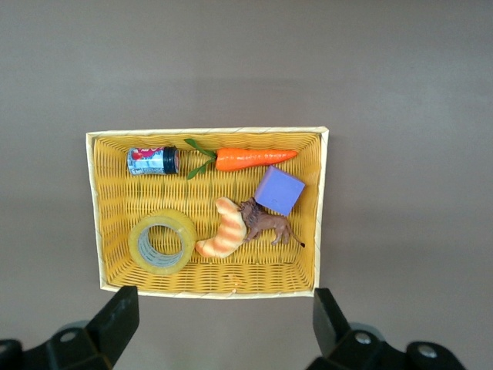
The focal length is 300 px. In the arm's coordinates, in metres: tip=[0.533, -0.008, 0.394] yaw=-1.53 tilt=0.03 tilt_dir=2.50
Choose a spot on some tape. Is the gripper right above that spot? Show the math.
Tape: pixel (162, 241)
Going straight down, the gripper lands at: (244, 188)
Error right in the picture ≈ -0.159 m
Error up in the picture ≈ -0.102 m
Picture right, in the arm's axes = (cos(yaw), sin(yaw)) = (cos(-1.53), sin(-1.53)) = (0.041, -0.999)
Picture up, in the arm's axes = (-sin(yaw), cos(yaw)) = (0.999, 0.041)
Move = error right · picture right + error up · picture up = -0.159 · (0.041, -0.999) + (-0.102) · (0.999, 0.041) = (-0.108, 0.155) m
New position = tip + move = (0.533, -0.008) + (-0.108, 0.155) = (0.425, 0.147) m
Length of the move = √((-0.108)² + 0.155²) = 0.189 m
Lined up (within 0.02 m)? 0.189 ≥ 0.02, so no
